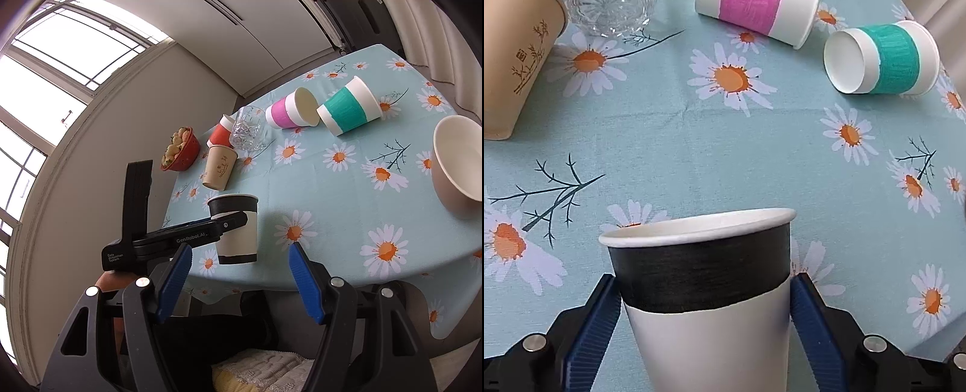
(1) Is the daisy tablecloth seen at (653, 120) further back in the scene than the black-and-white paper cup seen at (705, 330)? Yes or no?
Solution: yes
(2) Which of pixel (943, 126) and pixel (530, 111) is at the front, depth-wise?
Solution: pixel (530, 111)
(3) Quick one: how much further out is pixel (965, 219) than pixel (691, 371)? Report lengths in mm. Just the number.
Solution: 171
